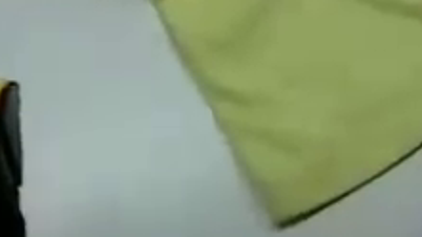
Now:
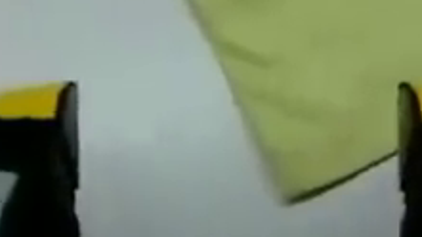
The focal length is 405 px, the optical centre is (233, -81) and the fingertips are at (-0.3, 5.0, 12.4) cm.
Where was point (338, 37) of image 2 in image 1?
[318, 73]
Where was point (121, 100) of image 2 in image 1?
[116, 143]
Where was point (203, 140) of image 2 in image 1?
[194, 176]
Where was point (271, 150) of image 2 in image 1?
[260, 180]
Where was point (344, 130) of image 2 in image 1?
[328, 158]
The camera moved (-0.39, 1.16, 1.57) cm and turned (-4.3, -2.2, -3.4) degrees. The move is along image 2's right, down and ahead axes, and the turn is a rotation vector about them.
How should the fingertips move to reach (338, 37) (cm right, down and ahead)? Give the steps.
In image 1: (318, 73)
Lens distortion: too large to triangulate
Depth ≈ 18.8 cm
Right of the camera ≈ 5.2 cm
Down from the camera ≈ 5.8 cm
From the fingertips = (right, down, depth) - fingertips = (5.2, 5.8, 18.8) - (-0.3, 5.0, 12.4) = (5.5, 0.8, 6.4) cm
Between the fingers? no
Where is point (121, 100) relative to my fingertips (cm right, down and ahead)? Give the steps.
In image 1: (116, 143)
Lens distortion: too large to triangulate
Depth ≈ 15.2 cm
Right of the camera ≈ -4.7 cm
Down from the camera ≈ 7.5 cm
From the fingertips = (right, down, depth) - fingertips = (-4.7, 7.5, 15.2) - (-0.3, 5.0, 12.4) = (-4.4, 2.5, 2.8) cm
Between the fingers? no
